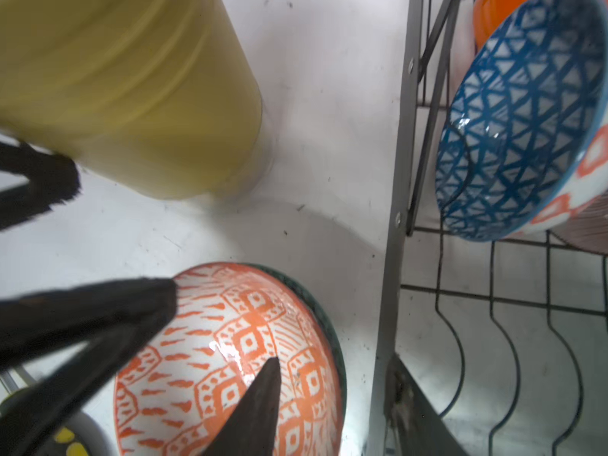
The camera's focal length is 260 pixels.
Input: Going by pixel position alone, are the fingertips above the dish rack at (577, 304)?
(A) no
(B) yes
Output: A
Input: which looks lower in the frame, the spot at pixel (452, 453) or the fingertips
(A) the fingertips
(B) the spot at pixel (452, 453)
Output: B
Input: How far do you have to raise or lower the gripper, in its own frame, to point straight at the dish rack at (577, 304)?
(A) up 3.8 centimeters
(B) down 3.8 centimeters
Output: B
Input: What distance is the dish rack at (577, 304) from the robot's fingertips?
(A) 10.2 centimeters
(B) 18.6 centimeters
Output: B
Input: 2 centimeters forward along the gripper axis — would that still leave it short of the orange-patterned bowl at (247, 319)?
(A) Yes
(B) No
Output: A
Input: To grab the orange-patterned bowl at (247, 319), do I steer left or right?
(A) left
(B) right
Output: A
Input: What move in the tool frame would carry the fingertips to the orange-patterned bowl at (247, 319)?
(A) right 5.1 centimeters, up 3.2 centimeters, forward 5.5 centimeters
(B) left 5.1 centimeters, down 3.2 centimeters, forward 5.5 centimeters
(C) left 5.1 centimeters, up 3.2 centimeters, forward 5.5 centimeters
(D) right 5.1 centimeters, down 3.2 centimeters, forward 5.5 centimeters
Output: B
